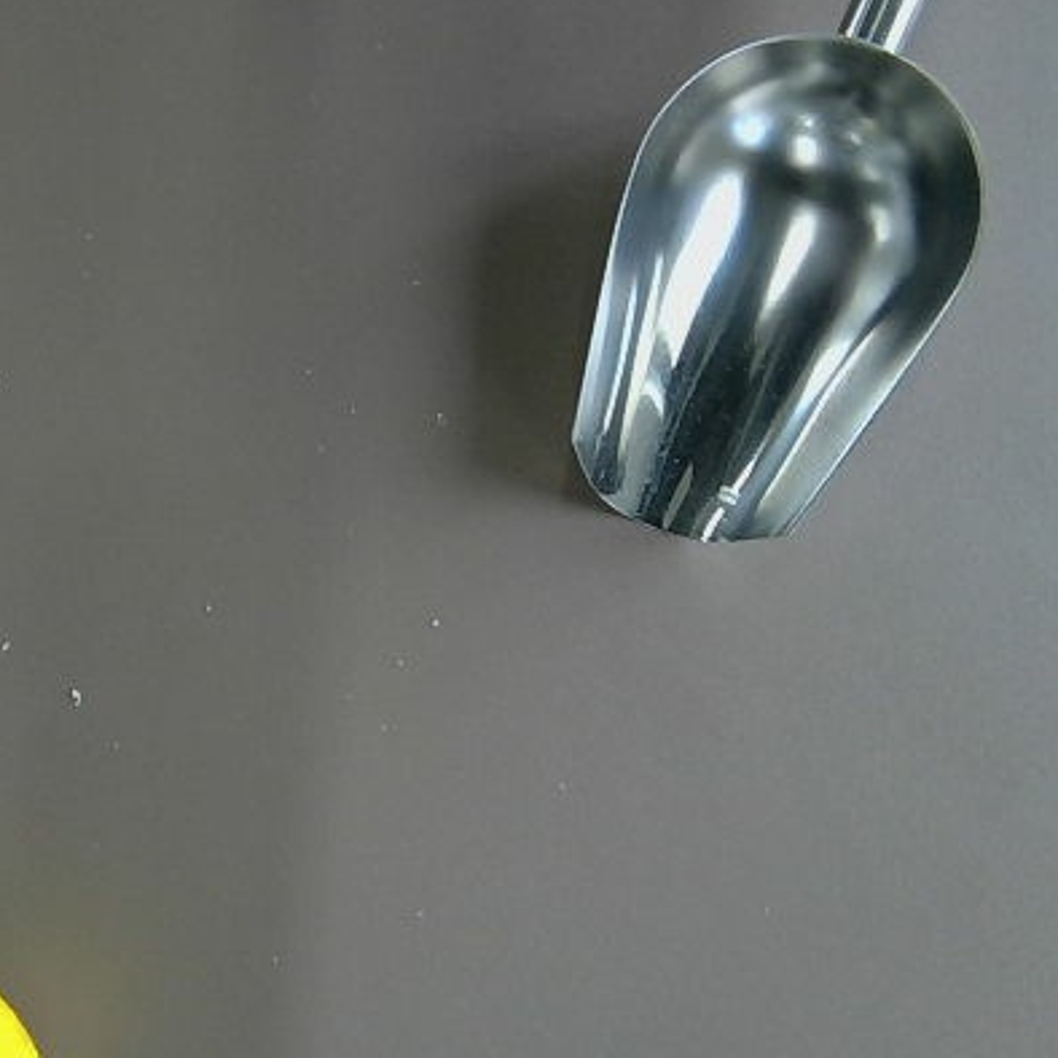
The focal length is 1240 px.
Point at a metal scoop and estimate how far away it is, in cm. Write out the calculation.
Pixel: (798, 218)
Opposite edges: (668, 106), (978, 184)
Size in the image = sqrt((978 - 668)**2 + (184 - 106)**2) = 320 px
Real size ~ 8.6 cm
Distance = focal length * real size / size in the image = 1240 * 8.6 / 320 = 33.3 cm
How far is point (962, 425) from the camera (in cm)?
37.7
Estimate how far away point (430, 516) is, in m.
0.383
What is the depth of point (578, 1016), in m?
0.368
